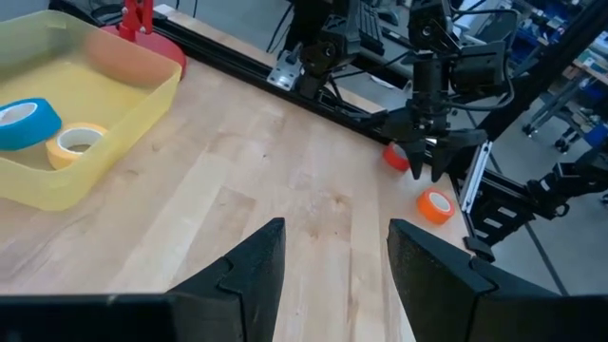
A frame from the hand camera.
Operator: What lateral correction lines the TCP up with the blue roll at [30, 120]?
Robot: From here, 11.2 inches left.
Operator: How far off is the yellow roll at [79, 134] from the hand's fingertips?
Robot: Something like 14.0 inches.
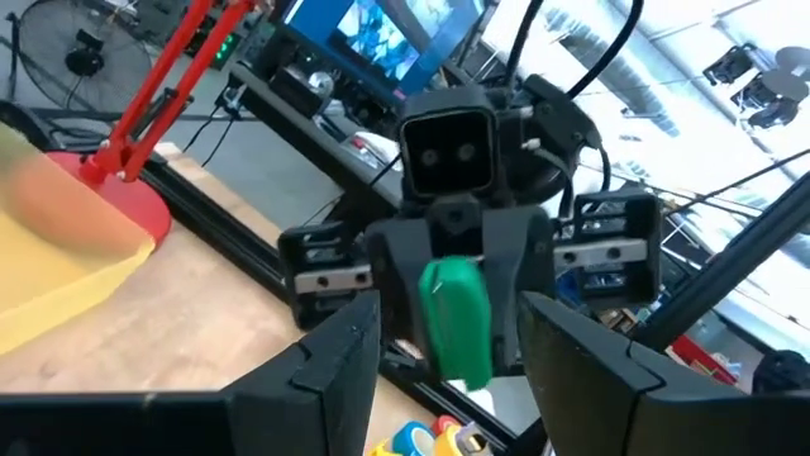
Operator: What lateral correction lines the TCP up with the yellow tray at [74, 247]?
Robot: From here, 12.8 inches left.
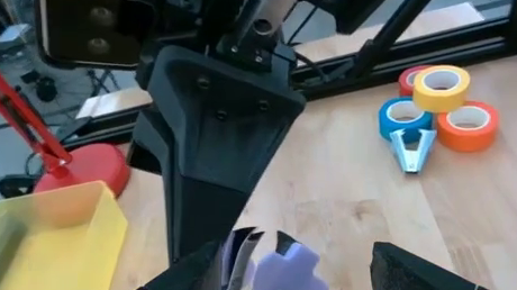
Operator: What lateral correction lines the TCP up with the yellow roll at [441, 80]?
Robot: From here, 8.1 inches right.
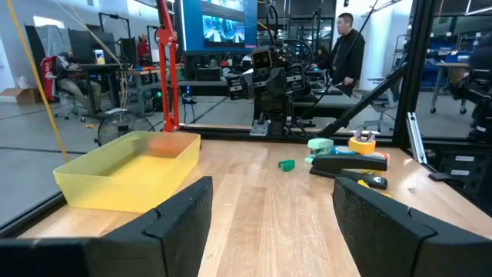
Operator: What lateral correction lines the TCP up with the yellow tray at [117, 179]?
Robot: From here, 8.6 inches left.
